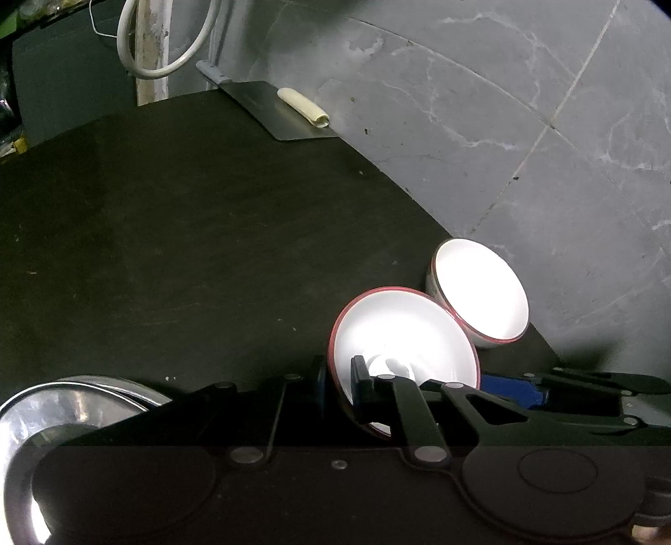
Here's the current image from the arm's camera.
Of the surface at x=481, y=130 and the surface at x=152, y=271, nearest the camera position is the surface at x=152, y=271.
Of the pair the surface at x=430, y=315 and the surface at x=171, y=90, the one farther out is the surface at x=171, y=90.
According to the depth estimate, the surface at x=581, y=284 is 20.7 cm from the camera.
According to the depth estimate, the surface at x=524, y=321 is 19.8 cm from the camera.
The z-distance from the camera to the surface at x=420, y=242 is 26.9 cm.
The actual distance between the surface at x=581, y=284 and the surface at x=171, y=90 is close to 74.2 cm.
